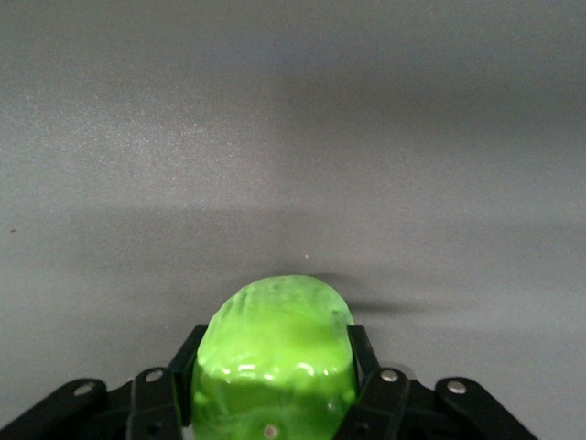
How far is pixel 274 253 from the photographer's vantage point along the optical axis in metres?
0.171

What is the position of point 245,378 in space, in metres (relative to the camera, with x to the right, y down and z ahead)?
(-0.016, 0.050, 0.112)

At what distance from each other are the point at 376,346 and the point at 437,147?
0.100m

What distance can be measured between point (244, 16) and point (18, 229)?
151 millimetres

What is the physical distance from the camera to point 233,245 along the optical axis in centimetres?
17.2

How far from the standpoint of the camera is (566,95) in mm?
159

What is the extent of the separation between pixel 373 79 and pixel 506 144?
69 mm

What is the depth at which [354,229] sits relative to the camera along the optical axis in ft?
0.553

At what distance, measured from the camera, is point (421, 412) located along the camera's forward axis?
0.333 ft

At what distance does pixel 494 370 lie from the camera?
0.174 meters

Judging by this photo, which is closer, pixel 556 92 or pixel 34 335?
pixel 556 92

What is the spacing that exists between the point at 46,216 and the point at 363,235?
0.511ft

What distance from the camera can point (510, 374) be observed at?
0.569 ft

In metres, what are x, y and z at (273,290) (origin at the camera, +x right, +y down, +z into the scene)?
(-0.009, 0.027, 0.140)

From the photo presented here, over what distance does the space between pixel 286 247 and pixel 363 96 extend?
3.10 inches

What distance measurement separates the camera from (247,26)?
0.161 metres

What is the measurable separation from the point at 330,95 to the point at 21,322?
0.192 metres

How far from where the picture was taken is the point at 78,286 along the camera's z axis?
177 millimetres

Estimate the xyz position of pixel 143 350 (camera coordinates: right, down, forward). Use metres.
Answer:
(-0.077, 0.066, 0.179)
